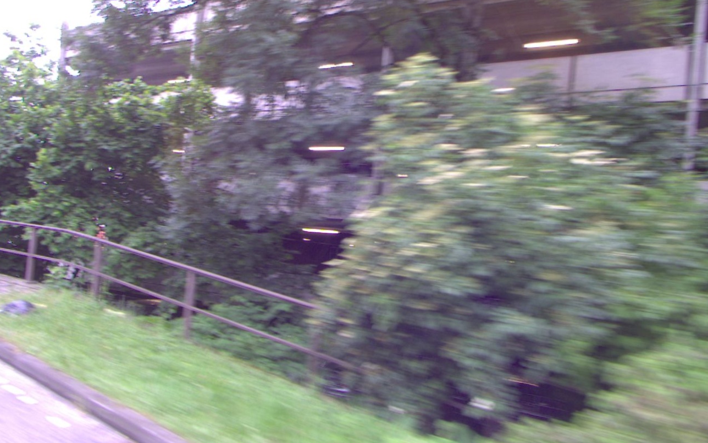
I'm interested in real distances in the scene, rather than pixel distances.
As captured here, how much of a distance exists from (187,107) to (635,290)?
13488 mm

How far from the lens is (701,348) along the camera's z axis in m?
4.00

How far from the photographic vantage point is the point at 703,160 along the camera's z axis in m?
6.33

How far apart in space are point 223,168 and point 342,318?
3774 mm

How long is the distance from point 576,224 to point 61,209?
10.4m

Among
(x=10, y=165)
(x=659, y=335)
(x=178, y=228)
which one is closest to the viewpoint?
(x=659, y=335)

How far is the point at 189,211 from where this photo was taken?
9.93 metres

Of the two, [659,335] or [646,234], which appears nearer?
[659,335]

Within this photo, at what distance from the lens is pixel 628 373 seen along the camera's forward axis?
12.6ft

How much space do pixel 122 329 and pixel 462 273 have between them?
4.76m

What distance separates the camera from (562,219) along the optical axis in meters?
4.95

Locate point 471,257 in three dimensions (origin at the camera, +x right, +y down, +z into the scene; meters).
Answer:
(1.06, 0.31, 4.79)

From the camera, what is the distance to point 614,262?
4.09 metres

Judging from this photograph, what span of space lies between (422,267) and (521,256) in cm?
85

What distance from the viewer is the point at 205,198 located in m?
9.48

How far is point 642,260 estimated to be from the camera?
4.52 metres

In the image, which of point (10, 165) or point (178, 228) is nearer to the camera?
point (178, 228)

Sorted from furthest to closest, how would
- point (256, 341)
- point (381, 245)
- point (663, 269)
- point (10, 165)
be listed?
1. point (10, 165)
2. point (256, 341)
3. point (381, 245)
4. point (663, 269)

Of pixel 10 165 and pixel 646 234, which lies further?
pixel 10 165

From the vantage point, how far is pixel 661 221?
4920 mm

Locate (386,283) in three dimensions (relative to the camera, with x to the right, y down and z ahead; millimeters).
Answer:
(306, 549, 4930)

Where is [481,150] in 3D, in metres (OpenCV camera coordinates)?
(1.44, -0.76, 6.10)

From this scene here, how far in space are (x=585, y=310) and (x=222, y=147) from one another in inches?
257
